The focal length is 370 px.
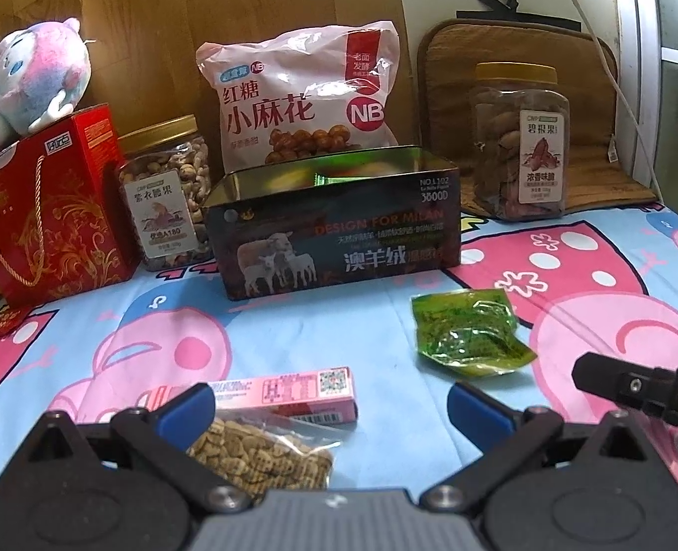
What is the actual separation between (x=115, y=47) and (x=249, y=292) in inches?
15.16

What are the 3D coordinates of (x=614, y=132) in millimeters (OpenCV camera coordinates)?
(498, -271, 498)

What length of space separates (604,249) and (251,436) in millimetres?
359

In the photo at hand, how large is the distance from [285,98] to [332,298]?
0.756 feet

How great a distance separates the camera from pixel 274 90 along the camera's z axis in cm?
36.6

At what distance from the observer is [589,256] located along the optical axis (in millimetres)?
297

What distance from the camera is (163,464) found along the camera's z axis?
6.6cm

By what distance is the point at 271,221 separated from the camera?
27.7 centimetres

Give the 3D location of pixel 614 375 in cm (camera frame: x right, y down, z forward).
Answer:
(12.2, 4.2, 12.6)

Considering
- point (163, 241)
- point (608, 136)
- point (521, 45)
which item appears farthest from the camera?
point (608, 136)

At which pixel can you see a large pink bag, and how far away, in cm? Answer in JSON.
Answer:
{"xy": [301, 102], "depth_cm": 37.2}

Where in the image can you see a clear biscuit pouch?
(262,455)

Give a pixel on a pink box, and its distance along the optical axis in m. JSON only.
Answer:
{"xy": [286, 394], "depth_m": 0.184}

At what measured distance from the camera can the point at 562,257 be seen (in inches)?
11.89

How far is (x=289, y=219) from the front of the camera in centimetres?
27.7

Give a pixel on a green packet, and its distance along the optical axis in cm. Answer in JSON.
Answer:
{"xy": [468, 336], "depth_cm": 21.7}

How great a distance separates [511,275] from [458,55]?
0.32 m

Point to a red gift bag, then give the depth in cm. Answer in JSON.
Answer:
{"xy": [48, 216], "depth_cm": 31.2}

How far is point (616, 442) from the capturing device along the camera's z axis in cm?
7.0

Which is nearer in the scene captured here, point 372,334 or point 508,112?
point 372,334

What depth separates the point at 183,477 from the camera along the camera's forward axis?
6.2cm

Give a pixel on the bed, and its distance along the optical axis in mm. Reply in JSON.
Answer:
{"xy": [327, 326], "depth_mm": 263}

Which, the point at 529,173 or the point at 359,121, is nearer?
the point at 529,173
